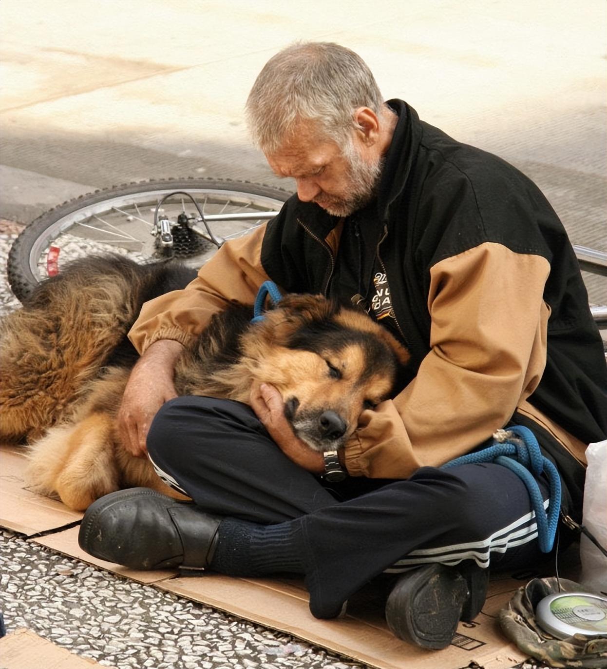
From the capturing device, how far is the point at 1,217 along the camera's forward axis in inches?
277

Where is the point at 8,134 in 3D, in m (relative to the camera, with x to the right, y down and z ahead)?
(-2.74, -1.86, 8.89)

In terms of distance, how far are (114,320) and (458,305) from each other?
1.88 meters

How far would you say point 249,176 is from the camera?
7.86m

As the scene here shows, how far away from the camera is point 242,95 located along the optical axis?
1003 centimetres

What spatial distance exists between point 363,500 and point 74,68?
9.38 metres

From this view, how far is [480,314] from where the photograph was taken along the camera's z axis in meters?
2.84

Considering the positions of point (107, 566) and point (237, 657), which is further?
point (107, 566)

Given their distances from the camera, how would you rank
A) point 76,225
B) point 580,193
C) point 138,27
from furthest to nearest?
point 138,27, point 580,193, point 76,225

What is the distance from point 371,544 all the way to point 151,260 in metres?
3.49

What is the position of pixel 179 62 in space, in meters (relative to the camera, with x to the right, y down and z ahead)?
(-1.46, -3.18, 11.21)

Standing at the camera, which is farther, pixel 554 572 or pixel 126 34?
pixel 126 34

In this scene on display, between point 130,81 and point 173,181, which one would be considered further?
point 130,81

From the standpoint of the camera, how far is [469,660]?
2.61 m

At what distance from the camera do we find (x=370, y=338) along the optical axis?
3.33 meters

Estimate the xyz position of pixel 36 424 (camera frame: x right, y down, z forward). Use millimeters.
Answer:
(-1169, 393, 4184)

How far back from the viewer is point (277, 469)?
10.00ft

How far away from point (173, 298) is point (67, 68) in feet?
26.1

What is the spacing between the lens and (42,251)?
5469mm

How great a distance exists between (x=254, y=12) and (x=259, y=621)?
11722mm

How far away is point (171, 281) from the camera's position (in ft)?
14.3

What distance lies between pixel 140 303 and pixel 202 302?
0.56 metres

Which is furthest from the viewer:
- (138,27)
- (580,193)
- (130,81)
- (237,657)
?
(138,27)
